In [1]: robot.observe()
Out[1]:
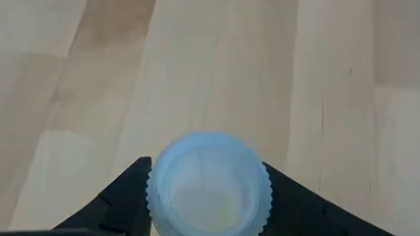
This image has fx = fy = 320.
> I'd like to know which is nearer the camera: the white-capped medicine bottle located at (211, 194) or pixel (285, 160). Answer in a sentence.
In this photo, of the white-capped medicine bottle located at (211, 194) and pixel (285, 160), the one closer to the camera is the white-capped medicine bottle located at (211, 194).
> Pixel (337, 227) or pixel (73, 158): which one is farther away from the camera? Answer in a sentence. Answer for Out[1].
Between pixel (337, 227) and pixel (73, 158), the one lying at greater depth is pixel (73, 158).
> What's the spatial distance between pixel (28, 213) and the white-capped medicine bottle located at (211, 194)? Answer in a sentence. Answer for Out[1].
The actual distance between pixel (28, 213) and the white-capped medicine bottle located at (211, 194) is close to 13.3 centimetres.
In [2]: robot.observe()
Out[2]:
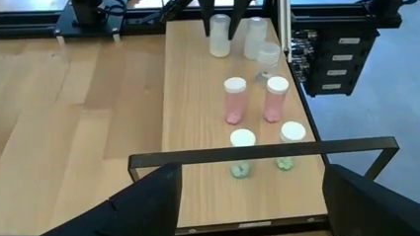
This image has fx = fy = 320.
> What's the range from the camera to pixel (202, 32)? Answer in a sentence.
Pixel (202, 32) has a depth from the camera of 59.0 centimetres.
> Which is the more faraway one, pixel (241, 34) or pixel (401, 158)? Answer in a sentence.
Measured from the camera, the farther of pixel (241, 34) and pixel (401, 158) is pixel (401, 158).
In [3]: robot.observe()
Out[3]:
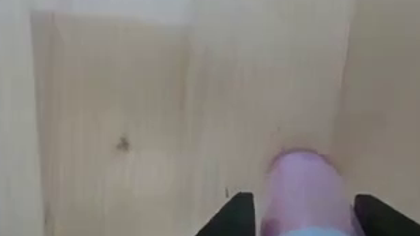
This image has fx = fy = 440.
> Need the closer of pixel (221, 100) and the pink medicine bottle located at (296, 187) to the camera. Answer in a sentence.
From the camera's viewpoint, the closer of pixel (221, 100) and the pink medicine bottle located at (296, 187) is the pink medicine bottle located at (296, 187).
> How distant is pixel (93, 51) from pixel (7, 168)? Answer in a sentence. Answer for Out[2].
The direct distance between pixel (7, 168) and pixel (93, 51) works out to 27.4 centimetres.
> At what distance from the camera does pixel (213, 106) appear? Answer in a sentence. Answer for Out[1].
The depth of pixel (213, 106) is 18.8 centimetres.
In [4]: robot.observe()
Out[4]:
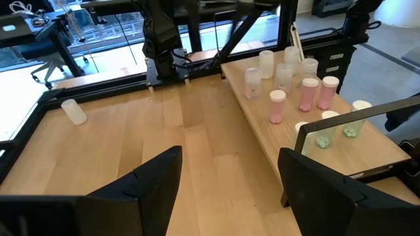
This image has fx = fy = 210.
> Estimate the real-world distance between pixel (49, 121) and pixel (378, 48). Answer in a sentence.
In the real scene, pixel (49, 121) and pixel (378, 48) are separated by 300.2 centimetres, point to point.
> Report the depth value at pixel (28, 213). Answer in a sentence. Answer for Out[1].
The z-distance from the camera to pixel (28, 213) is 16.3 centimetres.
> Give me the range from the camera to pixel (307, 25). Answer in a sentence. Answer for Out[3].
Pixel (307, 25) is at a depth of 13.0 centimetres.
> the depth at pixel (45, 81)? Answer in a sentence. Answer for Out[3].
From the lens, pixel (45, 81) is about 14.9 centimetres away.
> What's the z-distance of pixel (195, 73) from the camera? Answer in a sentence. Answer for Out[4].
The distance between the lens and pixel (195, 73) is 64.0 centimetres.
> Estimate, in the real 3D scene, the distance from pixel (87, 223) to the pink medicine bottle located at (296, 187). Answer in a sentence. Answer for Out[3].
The real-world distance between pixel (87, 223) and the pink medicine bottle located at (296, 187) is approximately 8.7 centimetres.
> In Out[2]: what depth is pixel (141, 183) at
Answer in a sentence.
Measured from the camera, pixel (141, 183) is 8.6 centimetres away.
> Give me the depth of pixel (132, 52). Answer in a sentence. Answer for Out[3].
The z-distance from the camera to pixel (132, 52) is 14.1 centimetres.
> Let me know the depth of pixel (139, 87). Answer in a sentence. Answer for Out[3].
The estimated depth of pixel (139, 87) from the camera is 14.4 centimetres.
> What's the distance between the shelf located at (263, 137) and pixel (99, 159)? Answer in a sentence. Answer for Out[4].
The shelf located at (263, 137) and pixel (99, 159) sit about 34.5 centimetres from each other.
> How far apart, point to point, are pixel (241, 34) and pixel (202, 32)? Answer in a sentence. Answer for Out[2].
Pixel (241, 34) and pixel (202, 32) sit about 7.2 centimetres from each other.
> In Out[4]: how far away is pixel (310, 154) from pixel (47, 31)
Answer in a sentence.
Measured in 3D, the distance from pixel (47, 31) to pixel (310, 154) is 209.0 centimetres.
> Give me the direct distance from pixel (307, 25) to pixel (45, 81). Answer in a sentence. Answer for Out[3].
The segment joining pixel (307, 25) and pixel (45, 81) has a length of 8.4 centimetres.
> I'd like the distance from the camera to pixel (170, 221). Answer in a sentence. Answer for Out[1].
The camera sees pixel (170, 221) at a depth of 7.7 centimetres.
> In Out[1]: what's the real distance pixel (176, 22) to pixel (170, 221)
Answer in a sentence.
Taking depth into account, pixel (176, 22) and pixel (170, 221) are 16.1 centimetres apart.
